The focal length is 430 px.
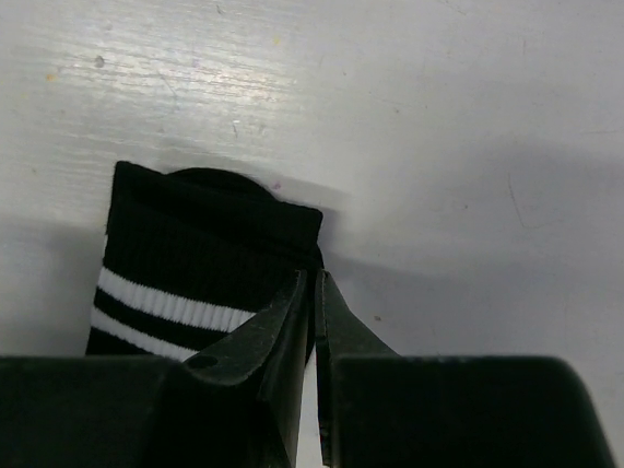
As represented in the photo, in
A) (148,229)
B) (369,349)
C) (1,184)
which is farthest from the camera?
(1,184)

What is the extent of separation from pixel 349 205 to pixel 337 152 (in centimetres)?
2.1

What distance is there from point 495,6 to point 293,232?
109 mm

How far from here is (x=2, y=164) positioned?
17.7 cm

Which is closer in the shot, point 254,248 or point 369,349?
point 369,349

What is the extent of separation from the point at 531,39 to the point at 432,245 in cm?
8.2

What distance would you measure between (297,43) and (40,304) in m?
0.154

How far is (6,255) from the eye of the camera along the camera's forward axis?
0.607ft

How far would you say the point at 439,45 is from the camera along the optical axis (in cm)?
15.2

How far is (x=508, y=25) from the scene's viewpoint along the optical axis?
0.486 feet

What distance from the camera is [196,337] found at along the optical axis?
157 millimetres

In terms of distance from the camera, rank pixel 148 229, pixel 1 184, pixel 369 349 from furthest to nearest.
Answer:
pixel 1 184, pixel 148 229, pixel 369 349

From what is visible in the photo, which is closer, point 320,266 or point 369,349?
point 369,349

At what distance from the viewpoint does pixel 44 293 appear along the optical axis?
0.614 ft

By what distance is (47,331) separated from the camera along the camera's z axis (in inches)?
7.51

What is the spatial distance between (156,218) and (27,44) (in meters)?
0.087

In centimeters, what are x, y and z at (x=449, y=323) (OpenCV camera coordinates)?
(5.6, 3.6, 17.3)

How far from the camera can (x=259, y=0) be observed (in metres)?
0.154

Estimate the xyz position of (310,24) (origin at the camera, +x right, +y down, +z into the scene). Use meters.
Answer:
(0.000, -0.076, 0.154)

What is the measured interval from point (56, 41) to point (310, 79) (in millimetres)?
98

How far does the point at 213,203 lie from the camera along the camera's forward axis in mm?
163

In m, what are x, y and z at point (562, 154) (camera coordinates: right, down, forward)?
(0.093, -0.030, 0.155)
